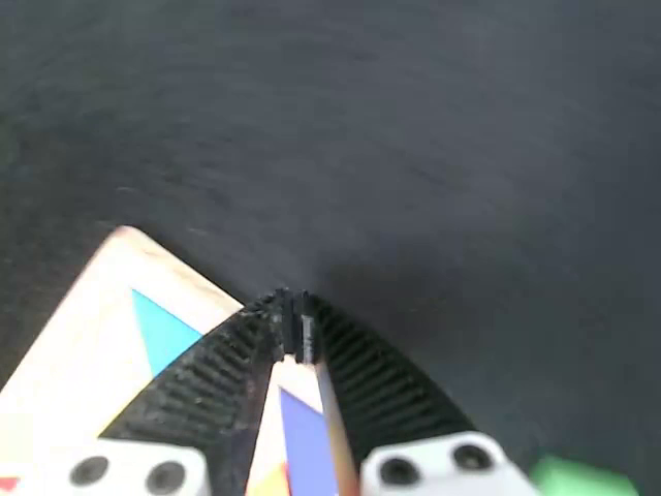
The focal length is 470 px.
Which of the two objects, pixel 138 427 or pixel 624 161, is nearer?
pixel 138 427

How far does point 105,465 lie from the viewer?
6.9cm

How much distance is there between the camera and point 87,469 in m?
0.068

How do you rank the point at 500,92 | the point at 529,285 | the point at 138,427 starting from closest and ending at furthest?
the point at 138,427 → the point at 500,92 → the point at 529,285

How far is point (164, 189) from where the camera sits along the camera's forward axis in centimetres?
13.3

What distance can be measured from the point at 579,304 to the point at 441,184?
2.29 inches

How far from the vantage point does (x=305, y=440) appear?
156 millimetres

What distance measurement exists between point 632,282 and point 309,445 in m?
0.113

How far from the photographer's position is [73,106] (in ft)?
0.408

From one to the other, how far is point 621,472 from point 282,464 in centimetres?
12.3

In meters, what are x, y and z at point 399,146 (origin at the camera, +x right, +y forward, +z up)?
(0.020, 0.126, 0.025)

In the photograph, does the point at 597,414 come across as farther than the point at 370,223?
Yes

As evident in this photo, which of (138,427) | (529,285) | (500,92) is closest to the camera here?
(138,427)

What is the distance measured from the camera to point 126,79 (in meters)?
0.121

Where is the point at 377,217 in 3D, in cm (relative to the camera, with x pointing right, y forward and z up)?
(1.5, 13.4, 0.7)

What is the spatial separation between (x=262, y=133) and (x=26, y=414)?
125 millimetres

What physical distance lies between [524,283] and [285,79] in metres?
0.090

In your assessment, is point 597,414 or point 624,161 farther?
point 597,414

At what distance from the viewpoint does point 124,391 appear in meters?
0.154

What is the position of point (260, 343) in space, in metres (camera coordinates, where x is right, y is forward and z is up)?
(-0.014, 0.104, -0.023)

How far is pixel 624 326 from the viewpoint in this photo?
145 millimetres

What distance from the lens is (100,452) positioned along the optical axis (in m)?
0.070

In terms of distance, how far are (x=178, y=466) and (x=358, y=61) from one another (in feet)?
0.318
